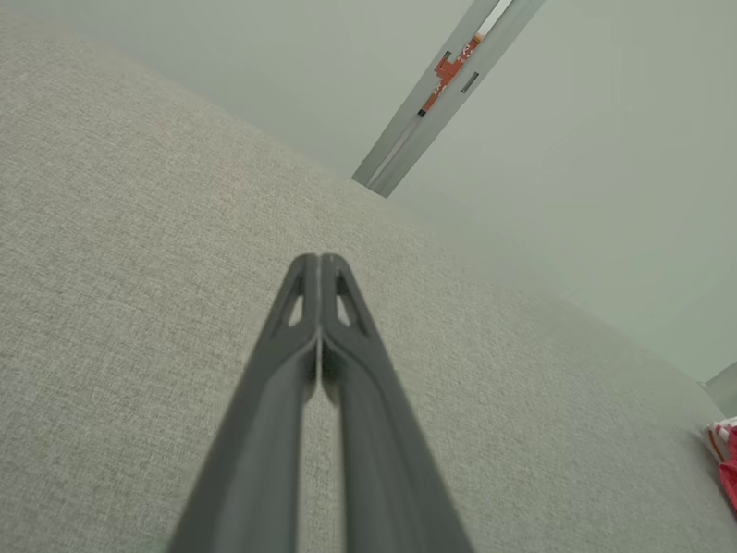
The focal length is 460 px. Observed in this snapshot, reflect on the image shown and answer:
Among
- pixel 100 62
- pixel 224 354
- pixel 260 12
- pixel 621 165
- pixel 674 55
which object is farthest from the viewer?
pixel 621 165

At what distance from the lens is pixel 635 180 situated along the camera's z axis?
2.779 feet

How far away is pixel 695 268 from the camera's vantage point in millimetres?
981

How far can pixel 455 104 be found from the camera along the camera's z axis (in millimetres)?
738

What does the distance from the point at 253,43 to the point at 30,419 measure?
653mm

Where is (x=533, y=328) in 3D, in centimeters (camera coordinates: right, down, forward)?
(15.3, 4.8, 45.3)

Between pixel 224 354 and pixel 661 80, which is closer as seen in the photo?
pixel 224 354

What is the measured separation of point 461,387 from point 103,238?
24.1cm

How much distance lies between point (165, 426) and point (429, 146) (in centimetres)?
68.8

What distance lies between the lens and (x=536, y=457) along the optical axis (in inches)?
12.42

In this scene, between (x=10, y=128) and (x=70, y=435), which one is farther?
(x=10, y=128)

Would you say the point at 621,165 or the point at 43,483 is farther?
the point at 621,165

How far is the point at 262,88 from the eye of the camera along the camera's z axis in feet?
2.296

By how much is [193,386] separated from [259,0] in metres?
0.624

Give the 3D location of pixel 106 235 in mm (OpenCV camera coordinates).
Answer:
(-138, -21, 222)

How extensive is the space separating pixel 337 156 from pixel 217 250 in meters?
0.558

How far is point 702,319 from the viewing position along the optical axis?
1075 mm

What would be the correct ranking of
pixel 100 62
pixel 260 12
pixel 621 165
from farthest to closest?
pixel 621 165
pixel 260 12
pixel 100 62

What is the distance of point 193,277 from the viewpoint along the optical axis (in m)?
0.238

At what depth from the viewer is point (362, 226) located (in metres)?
0.395

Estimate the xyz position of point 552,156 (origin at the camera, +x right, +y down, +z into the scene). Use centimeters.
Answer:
(31.2, -20.6, 80.6)

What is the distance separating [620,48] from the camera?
70.2 centimetres

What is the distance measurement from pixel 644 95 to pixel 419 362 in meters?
0.691
